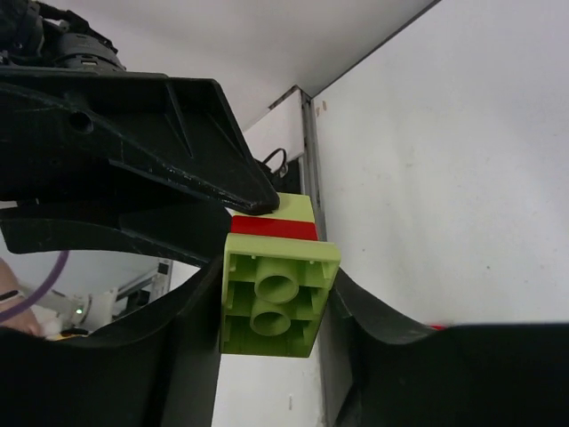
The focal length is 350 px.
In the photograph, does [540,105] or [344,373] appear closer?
[344,373]

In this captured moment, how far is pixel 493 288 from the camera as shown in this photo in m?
0.37

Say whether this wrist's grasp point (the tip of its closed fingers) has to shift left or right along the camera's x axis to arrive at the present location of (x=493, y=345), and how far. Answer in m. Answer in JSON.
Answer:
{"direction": "right", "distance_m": 0.025}

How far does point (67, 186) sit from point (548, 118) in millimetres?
469

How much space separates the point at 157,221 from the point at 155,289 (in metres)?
0.83

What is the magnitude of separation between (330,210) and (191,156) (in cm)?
46.3

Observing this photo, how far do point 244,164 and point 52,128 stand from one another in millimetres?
76

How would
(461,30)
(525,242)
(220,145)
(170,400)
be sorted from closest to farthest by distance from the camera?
(170,400) → (220,145) → (525,242) → (461,30)

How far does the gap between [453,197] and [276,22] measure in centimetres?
49.0

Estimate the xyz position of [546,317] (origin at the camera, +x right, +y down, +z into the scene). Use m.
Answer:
(0.246, 0.096, 0.329)

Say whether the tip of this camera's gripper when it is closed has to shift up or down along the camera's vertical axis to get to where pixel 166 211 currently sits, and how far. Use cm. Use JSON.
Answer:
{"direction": "up", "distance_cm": 2.2}

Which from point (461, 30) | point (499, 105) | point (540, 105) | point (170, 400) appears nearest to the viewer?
point (170, 400)

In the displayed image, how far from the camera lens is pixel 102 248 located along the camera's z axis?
0.566 ft

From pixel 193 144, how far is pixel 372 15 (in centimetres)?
67.6

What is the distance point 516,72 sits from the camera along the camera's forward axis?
43.7cm

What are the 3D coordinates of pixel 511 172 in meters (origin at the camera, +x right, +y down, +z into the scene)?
(0.258, -0.050, 0.399)

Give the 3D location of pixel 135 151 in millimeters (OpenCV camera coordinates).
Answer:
(-59, -25, 137)

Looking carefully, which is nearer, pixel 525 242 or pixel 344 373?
pixel 344 373

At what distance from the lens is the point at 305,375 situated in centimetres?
50.1

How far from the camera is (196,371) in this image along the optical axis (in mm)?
85

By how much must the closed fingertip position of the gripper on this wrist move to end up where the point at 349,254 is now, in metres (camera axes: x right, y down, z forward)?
(0.101, 0.039, 0.379)

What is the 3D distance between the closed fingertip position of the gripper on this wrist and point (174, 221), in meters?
0.06

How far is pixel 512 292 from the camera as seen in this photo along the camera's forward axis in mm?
356

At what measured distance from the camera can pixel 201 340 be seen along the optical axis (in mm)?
90

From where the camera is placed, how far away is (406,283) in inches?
17.51

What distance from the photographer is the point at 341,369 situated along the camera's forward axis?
73 millimetres
